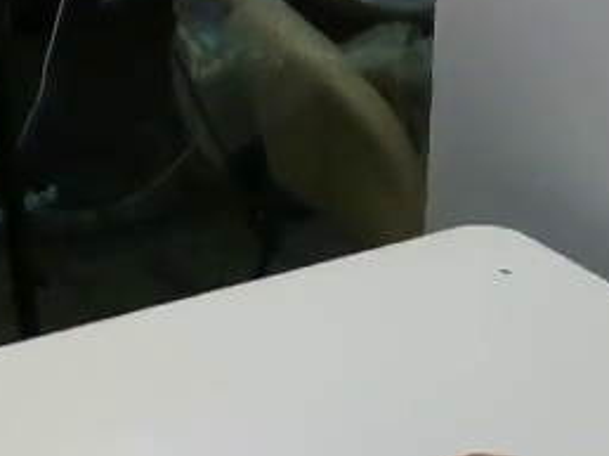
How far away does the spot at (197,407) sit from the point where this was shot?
34.5 inches.
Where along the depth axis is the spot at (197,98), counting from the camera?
About 104.3 inches from the camera.
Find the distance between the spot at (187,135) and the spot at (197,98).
I'd say 6.9 inches.
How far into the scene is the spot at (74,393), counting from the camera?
Approximately 34.9 inches.
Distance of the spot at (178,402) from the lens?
It's about 34.6 inches away.
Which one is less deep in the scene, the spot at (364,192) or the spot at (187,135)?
That's the spot at (364,192).
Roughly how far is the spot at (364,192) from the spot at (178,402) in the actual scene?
It's about 55.3 inches.
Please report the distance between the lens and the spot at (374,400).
34.9 inches, roughly.
